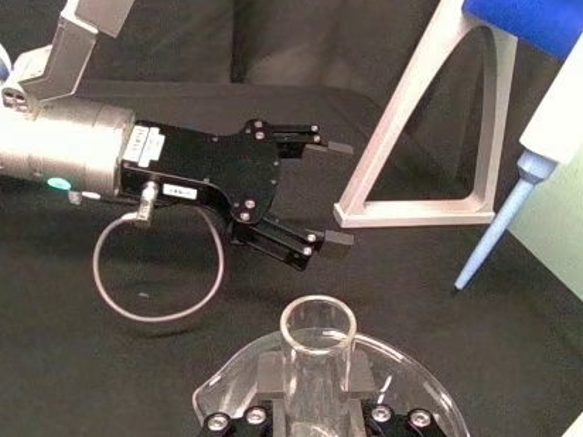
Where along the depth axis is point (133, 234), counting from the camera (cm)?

46.3 cm

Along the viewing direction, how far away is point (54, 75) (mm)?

286 mm

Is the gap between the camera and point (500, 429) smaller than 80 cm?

yes

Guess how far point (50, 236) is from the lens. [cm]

44.5 cm

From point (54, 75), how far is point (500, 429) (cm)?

34.5 cm

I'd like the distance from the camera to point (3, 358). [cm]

34.3 cm

